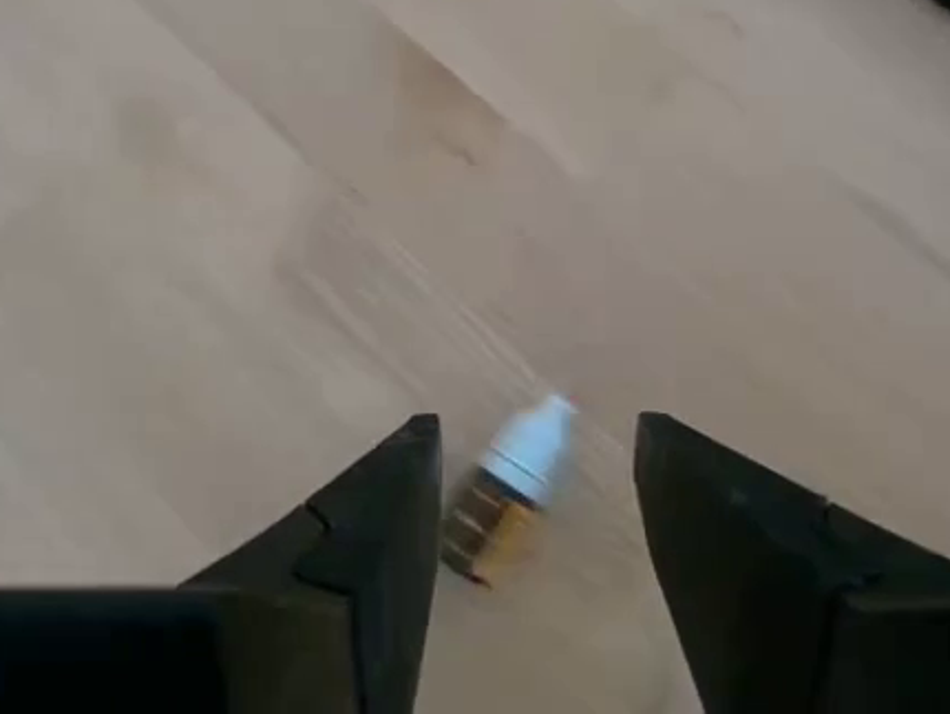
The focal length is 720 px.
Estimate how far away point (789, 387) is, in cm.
18.5
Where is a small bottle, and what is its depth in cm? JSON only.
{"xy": [500, 500], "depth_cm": 16.8}
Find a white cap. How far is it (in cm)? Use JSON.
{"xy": [531, 445], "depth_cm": 17.6}
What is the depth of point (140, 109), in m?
0.209
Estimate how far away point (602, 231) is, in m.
0.196
